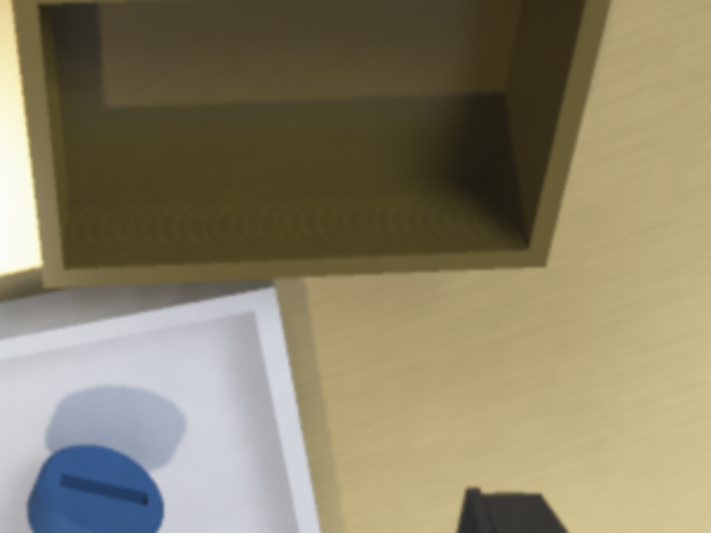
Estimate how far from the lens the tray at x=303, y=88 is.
Somewhere near 252 mm.
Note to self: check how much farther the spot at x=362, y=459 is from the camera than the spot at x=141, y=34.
I'd say 97 mm.
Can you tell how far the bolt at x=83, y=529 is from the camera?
275 mm.
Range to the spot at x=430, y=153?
269 mm.
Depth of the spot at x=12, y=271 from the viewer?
The spot at x=12, y=271 sits about 269 mm away.
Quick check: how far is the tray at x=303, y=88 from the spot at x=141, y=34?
roughly 40 mm
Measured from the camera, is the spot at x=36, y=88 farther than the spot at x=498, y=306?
no
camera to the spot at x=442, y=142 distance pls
It's about 268 mm away.
